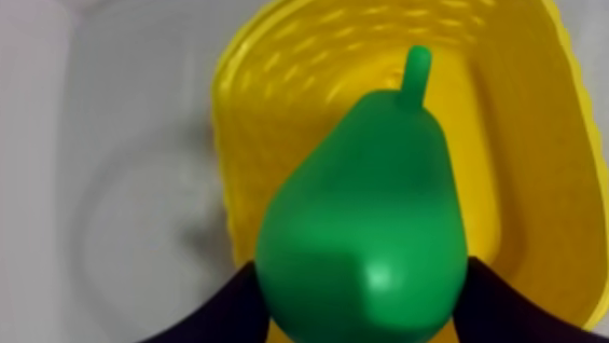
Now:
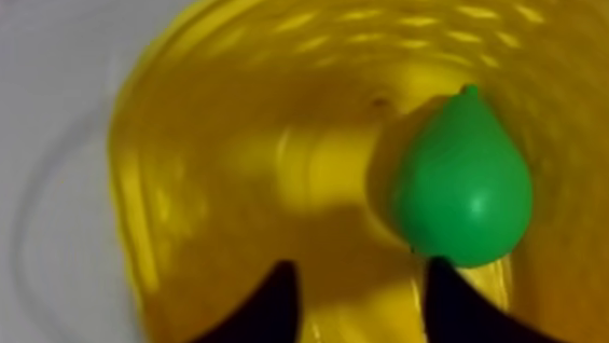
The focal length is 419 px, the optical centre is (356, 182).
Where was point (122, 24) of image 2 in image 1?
[193, 24]
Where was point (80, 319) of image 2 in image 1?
[150, 263]
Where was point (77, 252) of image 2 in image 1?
[151, 206]
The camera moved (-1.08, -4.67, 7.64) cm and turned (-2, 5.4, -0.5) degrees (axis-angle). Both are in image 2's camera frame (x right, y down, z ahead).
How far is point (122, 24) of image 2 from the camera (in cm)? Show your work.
Match in image 1: (193, 24)
Lens distortion: too large to triangulate
Estimated depth ≈ 27.1 cm
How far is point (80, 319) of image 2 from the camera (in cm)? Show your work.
Match in image 1: (150, 263)
Lens distortion: too large to triangulate
Estimated depth ≈ 27.0 cm
